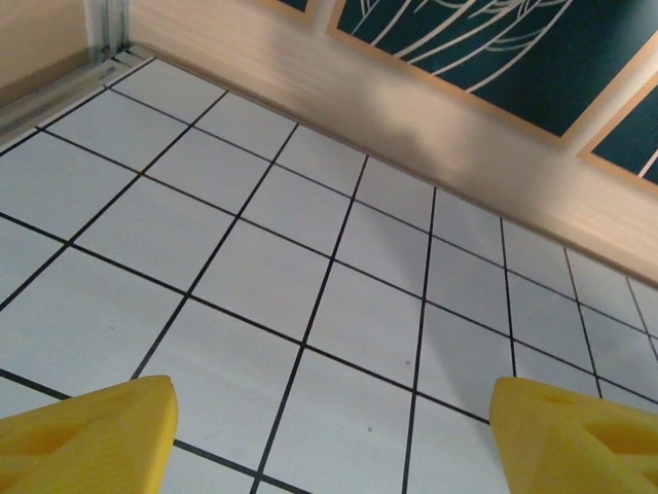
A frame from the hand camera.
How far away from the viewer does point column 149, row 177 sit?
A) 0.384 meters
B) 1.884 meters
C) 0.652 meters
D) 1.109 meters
A
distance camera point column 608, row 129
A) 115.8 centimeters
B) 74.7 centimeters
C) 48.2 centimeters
C
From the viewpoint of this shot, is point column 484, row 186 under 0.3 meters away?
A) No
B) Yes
A
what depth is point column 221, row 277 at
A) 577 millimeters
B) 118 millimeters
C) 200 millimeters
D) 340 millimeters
D
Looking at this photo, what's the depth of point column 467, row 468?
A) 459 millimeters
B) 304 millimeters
B
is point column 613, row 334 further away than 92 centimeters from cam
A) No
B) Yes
A
